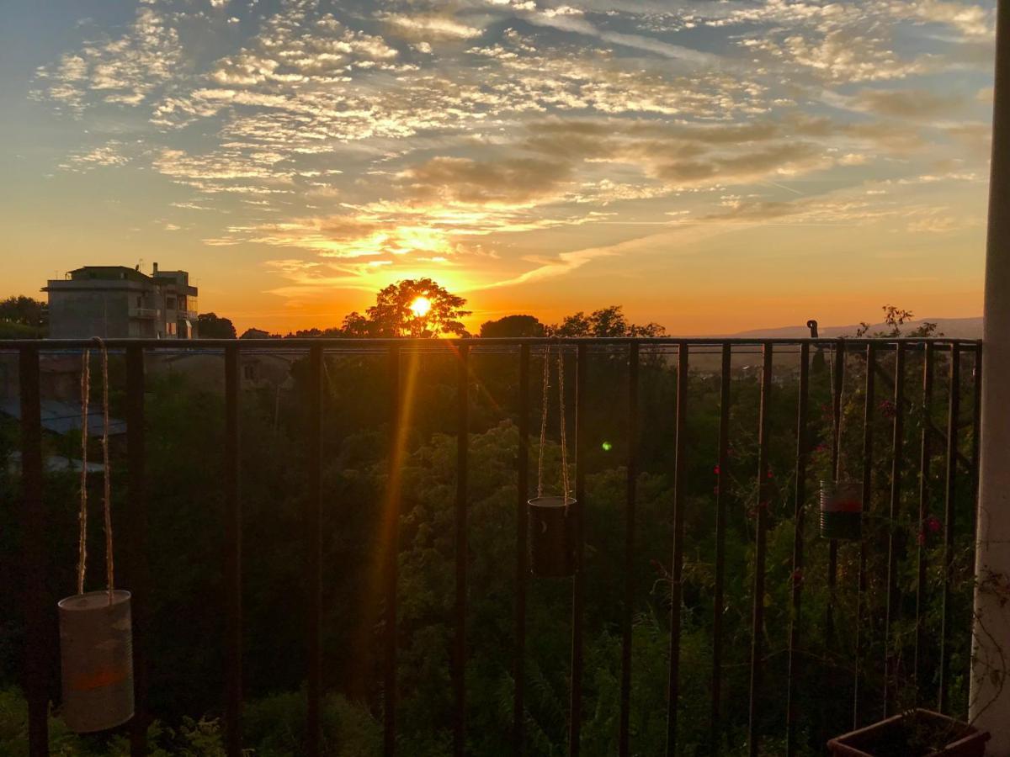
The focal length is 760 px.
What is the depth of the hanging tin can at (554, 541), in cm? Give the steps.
Edge pixels: (551, 495), (551, 577)
Real size: about 17.7 cm
Apparent size = 577 - 495 = 82 px
Depth = focal length * real size / apparent size = 760 * 17.7 / 82 = 164.0 cm
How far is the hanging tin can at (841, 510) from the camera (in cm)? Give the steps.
Edge pixels: (840, 481), (840, 539)
Real size: about 16.4 cm
Apparent size = 539 - 481 = 58 px
Depth = focal length * real size / apparent size = 760 * 16.4 / 58 = 214.9 cm
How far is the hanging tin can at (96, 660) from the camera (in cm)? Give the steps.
Edge pixels: (94, 591), (98, 731)
Real size: about 20.4 cm
Apparent size = sqrt((98 - 94)^2 + (731 - 591)^2) = 140 px
Depth = focal length * real size / apparent size = 760 * 20.4 / 140 = 110.7 cm
